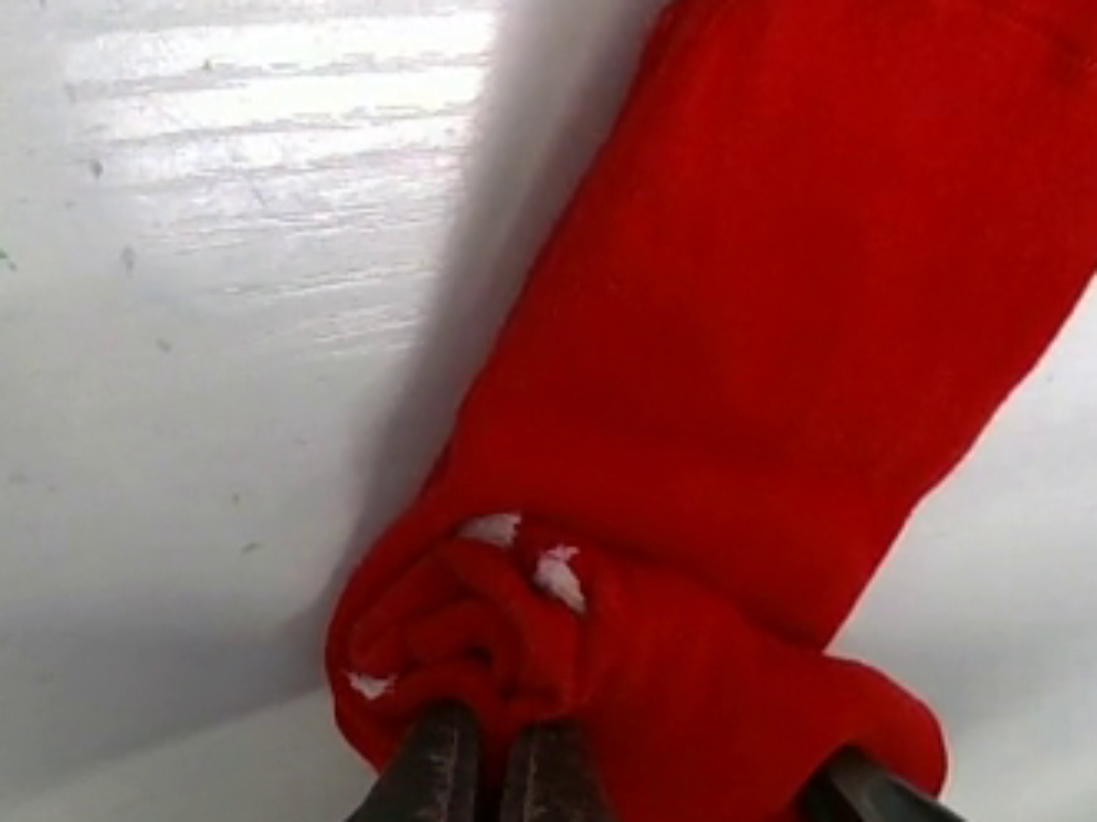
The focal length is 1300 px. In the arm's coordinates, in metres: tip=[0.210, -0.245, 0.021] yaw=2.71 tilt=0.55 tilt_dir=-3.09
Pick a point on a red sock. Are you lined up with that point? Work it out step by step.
Red sock: pixel (850, 203)
Where the gripper would land: (446, 652)
Gap right in the picture ≈ 0.042 m
Gap up in the picture ≈ 0.054 m
Picture right, in the arm's axes = (cos(yaw), sin(yaw)) = (cos(2.71), sin(2.71)) = (-0.908, 0.418)
Picture up, in the arm's axes = (-sin(yaw), cos(yaw)) = (-0.418, -0.908)
Move = gap right · picture right + gap up · picture up = 0.042 · (-0.908, 0.418) + 0.054 · (-0.418, -0.908) = (-0.061, -0.031) m
Goal = tip + move = (0.210, -0.245) + (-0.061, -0.031) = (0.149, -0.276) m
Distance to move = √((-0.061)² + (-0.031)²) = 0.068 m
Lined up (within 0.02 m)? 0.068 ≥ 0.02, so no
